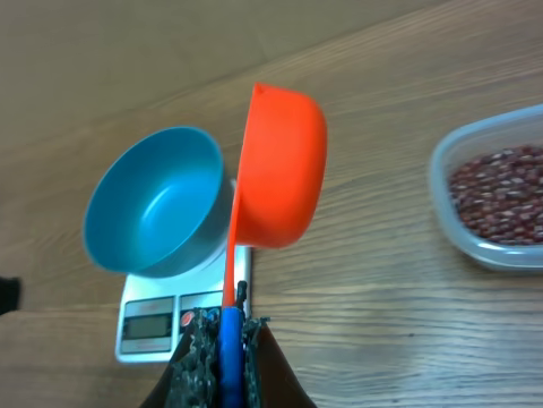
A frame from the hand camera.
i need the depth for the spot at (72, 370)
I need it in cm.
40.7 cm.
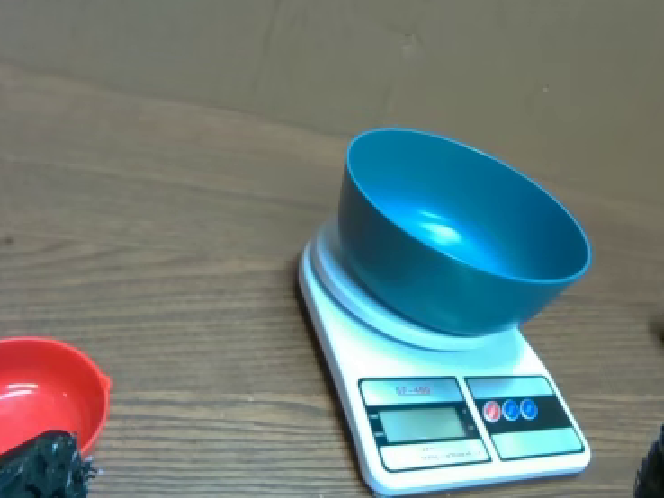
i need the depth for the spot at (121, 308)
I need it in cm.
34.0 cm.
